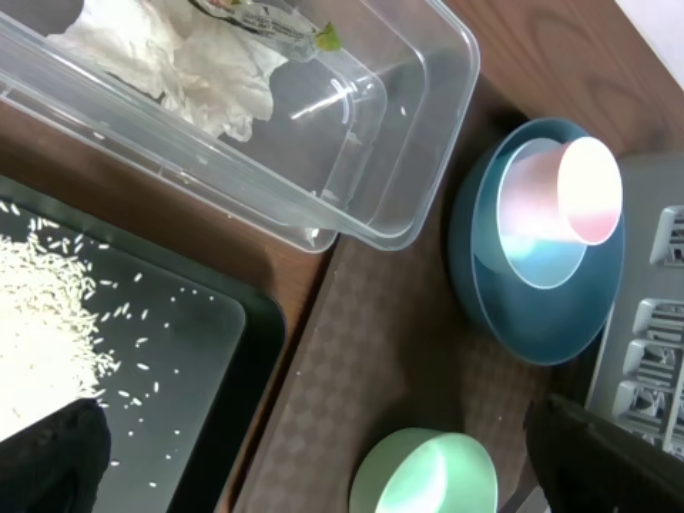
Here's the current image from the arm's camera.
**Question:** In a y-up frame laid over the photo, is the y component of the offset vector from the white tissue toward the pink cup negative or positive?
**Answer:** negative

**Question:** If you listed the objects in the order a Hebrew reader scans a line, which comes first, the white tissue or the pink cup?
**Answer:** the pink cup

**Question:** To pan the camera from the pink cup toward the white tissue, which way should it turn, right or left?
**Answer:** left

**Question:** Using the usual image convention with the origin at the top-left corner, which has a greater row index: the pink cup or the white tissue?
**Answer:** the pink cup

